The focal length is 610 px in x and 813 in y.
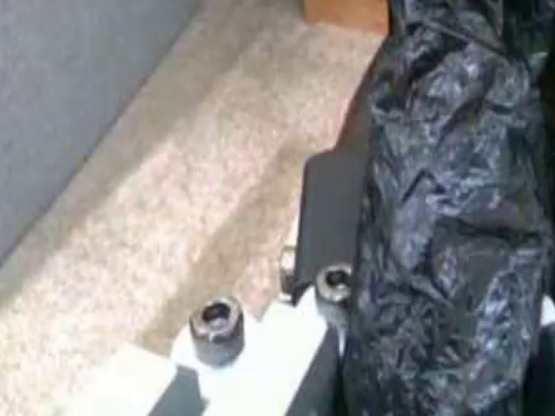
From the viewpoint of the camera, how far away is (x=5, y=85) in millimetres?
502

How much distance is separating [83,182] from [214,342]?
53.3cm

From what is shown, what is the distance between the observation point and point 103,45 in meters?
0.61

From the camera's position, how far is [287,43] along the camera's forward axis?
0.75m

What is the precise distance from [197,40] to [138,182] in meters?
0.22

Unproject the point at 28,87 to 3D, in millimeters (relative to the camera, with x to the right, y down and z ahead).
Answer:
(-205, -77, 526)

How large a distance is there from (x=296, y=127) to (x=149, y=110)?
0.524 feet

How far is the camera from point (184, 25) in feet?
2.54

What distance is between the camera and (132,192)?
1.913ft

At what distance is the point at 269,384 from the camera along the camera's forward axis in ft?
0.28

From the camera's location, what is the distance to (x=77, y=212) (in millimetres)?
570

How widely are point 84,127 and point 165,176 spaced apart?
0.09 meters

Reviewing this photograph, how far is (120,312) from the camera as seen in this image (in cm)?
49.2

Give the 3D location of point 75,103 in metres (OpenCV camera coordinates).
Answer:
(-0.186, -0.075, 0.588)

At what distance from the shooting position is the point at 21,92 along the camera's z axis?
520mm

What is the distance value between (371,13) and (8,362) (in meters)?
0.49

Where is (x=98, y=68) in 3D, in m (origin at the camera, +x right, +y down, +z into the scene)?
(-0.173, -0.103, 0.610)
